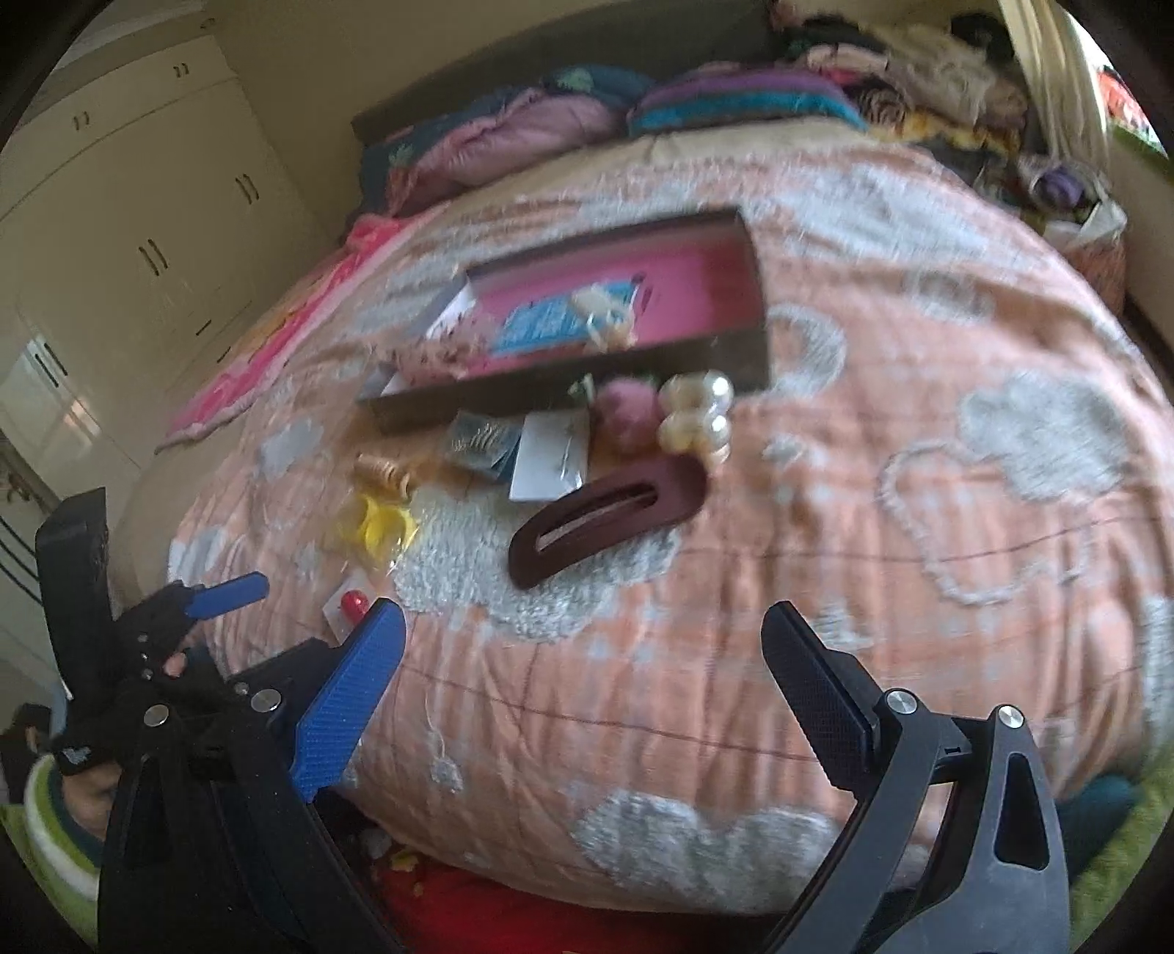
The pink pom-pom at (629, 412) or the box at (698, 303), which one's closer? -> the pink pom-pom
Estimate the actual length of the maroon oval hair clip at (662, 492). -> roughly 10.4 centimetres
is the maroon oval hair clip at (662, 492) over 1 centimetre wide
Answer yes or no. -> yes
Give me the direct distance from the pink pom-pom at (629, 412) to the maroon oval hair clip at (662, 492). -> roughly 4.9 centimetres
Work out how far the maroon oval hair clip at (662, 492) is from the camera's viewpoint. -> roughly 19.7 centimetres
